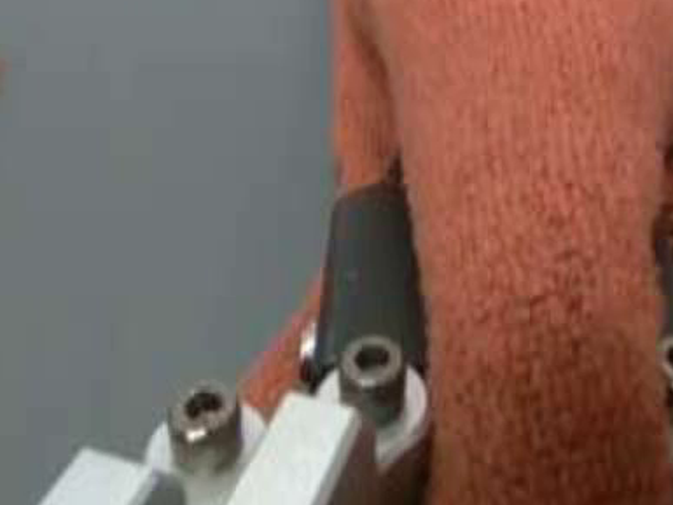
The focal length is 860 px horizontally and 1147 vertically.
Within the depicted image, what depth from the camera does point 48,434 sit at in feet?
0.407

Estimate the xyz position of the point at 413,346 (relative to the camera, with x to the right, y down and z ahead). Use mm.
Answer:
(9, 8, 97)

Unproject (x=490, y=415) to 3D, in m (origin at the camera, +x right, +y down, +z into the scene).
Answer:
(0.016, 0.012, 0.087)

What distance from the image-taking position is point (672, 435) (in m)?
0.089

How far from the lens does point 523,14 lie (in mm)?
105

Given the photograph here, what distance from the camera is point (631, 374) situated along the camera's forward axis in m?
0.086

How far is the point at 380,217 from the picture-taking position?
11.4 centimetres

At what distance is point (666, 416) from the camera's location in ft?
0.289

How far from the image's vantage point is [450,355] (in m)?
0.091

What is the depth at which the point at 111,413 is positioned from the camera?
0.126 m

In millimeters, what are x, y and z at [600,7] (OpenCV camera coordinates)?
(34, -23, 105)

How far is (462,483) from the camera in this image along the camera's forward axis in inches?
3.44
